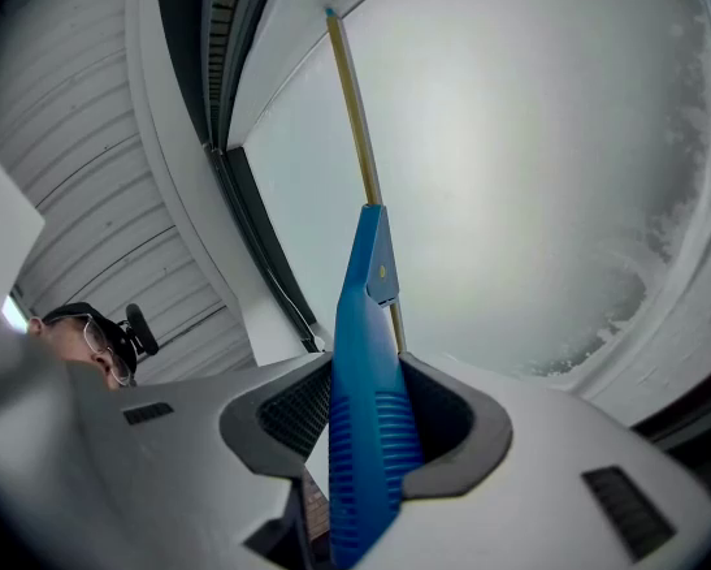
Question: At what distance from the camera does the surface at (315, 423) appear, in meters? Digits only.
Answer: 0.080

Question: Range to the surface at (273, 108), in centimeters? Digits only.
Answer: 22.1

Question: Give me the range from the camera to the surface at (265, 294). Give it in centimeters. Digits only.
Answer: 133.5

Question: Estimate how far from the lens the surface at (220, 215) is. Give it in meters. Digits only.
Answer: 1.064

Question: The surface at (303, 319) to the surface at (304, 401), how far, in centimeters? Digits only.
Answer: 81.9

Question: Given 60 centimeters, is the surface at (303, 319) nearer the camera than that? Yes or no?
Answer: No.

